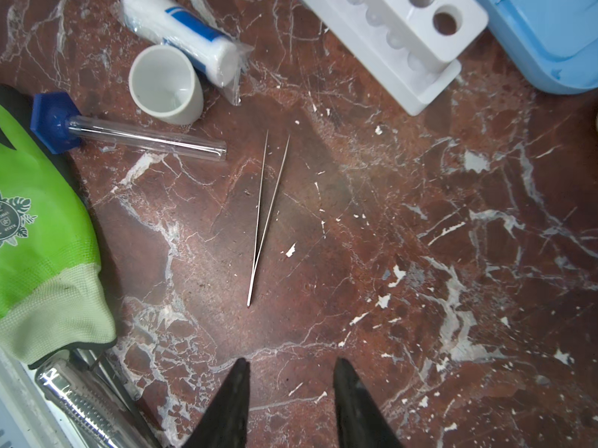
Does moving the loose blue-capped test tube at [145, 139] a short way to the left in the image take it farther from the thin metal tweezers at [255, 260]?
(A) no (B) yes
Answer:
(B)
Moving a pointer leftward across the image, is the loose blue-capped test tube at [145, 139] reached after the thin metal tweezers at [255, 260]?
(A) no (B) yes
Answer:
(B)
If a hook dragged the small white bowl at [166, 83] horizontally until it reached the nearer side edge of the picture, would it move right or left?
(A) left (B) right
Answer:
(A)
